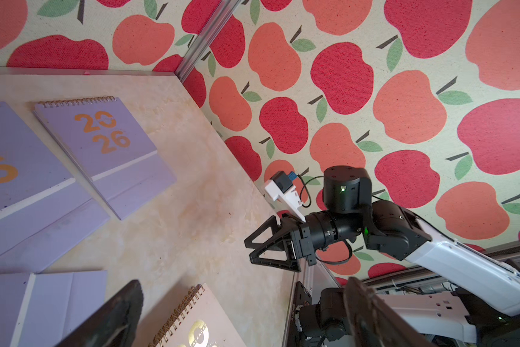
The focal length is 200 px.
Question: If this image were split down the middle into two tiles, which tile would hold the lilac calendar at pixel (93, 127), right or left?
A. left B. right
Answer: A. left

Question: Would the lilac calendar mostly fit inside a crop of the image's left half?
A. no B. yes
Answer: B. yes

